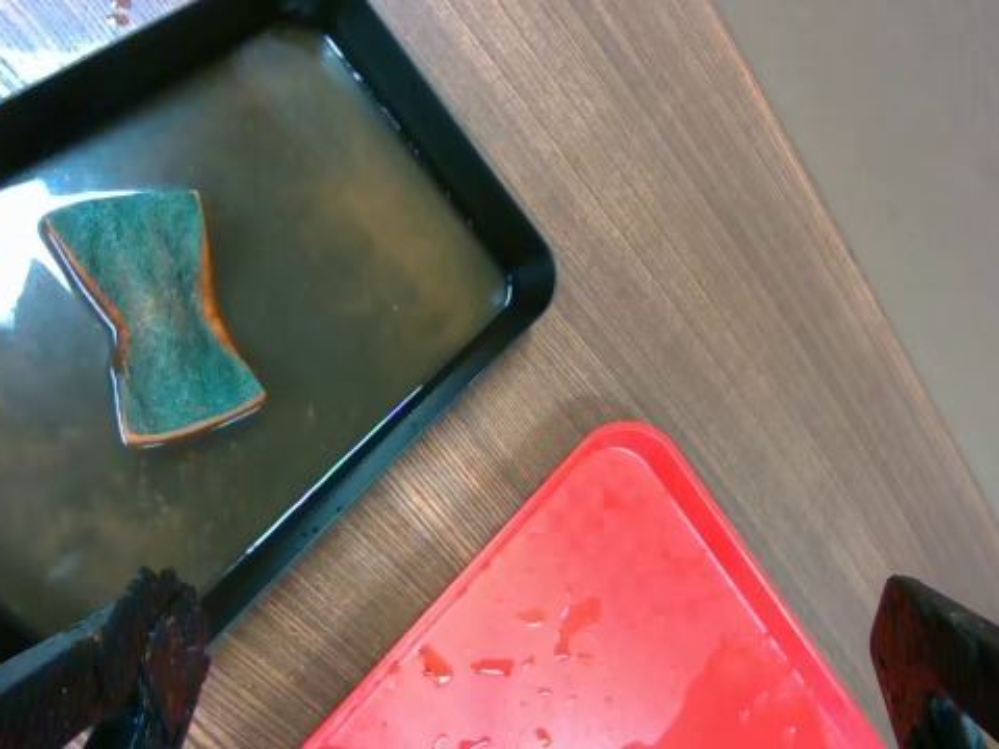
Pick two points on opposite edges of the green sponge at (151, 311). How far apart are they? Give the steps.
Real span ~ 9.1 cm
Edge pixels: (114, 196), (191, 434)
Apparent span = sqrt((191 - 114)**2 + (434 - 196)**2) = 250 px
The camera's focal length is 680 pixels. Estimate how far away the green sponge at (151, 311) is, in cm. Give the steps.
Distance from the camera = focal length * real span / apparent span = 680 * 9.1 / 250 = 24.8 cm
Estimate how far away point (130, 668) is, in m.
0.079
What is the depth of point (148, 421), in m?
0.250
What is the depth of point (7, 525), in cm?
24.7
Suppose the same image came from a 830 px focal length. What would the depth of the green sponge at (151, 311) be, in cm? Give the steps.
Distance from the camera = focal length * real span / apparent span = 830 * 9.1 / 250 = 30.2 cm
